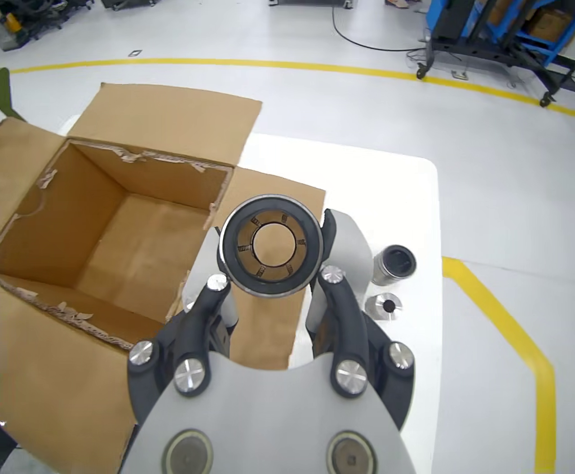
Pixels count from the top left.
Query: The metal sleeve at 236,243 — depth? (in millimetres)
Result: Roughly 102 mm.
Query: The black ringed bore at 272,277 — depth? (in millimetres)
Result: Roughly 100 mm.
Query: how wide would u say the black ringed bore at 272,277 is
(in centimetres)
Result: Roughly 4.7 cm.
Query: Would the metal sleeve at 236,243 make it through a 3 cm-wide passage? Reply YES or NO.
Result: NO.
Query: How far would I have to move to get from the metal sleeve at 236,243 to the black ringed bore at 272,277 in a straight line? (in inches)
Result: Roughly 0.9 in.
